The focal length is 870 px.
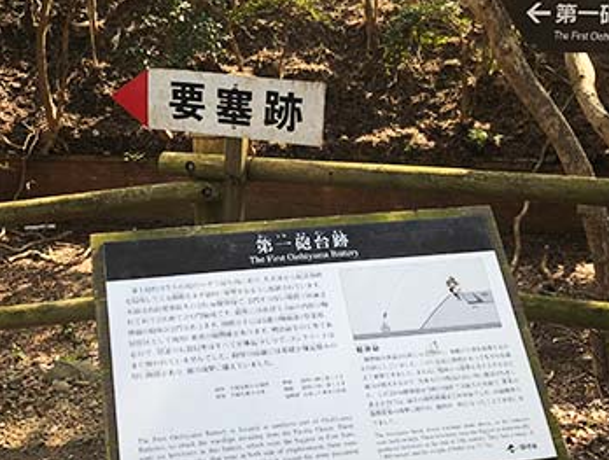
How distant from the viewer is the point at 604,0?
9.22 ft

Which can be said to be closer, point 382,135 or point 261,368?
point 261,368

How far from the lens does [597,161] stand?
37.3 feet

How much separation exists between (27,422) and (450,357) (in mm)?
2835

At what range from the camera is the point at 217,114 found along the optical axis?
3.12 m

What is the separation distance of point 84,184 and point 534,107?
27.9ft

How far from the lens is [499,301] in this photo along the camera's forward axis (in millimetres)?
2423

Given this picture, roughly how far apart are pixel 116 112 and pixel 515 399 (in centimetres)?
1135

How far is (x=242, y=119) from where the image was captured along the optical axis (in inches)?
122

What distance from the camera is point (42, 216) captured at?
3941mm

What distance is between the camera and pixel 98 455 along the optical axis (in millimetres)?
3998

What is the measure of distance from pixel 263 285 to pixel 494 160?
10003mm

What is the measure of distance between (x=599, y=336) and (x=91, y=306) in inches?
159

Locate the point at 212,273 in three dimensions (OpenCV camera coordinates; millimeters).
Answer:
(-247, 116, 2333)

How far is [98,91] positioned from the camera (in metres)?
13.2

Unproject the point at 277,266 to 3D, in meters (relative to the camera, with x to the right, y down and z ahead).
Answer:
(-0.07, 0.10, 2.37)

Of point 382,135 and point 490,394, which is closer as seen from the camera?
point 490,394

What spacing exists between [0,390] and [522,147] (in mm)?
8713

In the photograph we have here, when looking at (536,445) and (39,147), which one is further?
(39,147)

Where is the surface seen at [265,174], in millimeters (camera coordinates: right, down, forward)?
(-161, -227, 3519)

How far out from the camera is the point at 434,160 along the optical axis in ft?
39.6
